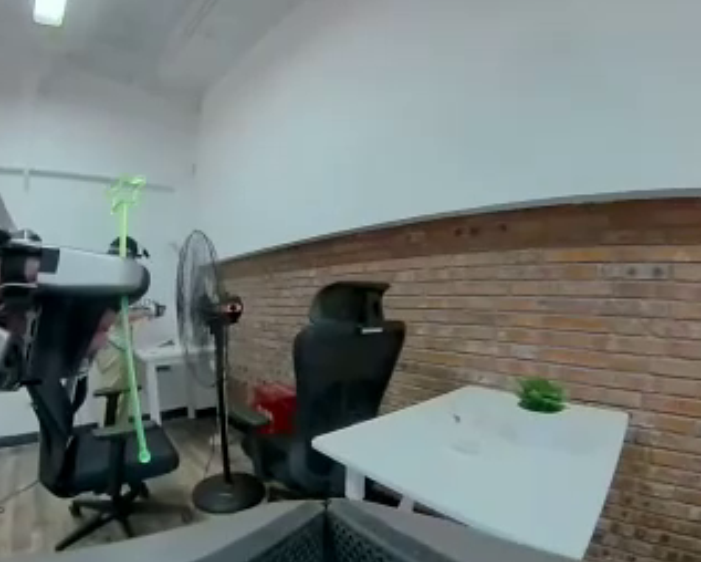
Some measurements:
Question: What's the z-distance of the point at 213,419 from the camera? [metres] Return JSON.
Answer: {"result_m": 2.82}

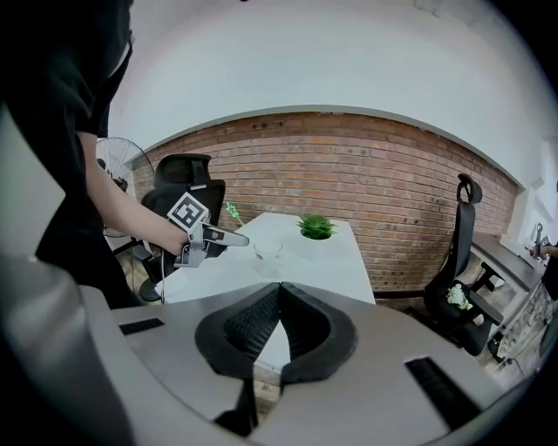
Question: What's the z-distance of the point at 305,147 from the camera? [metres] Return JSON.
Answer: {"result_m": 0.79}

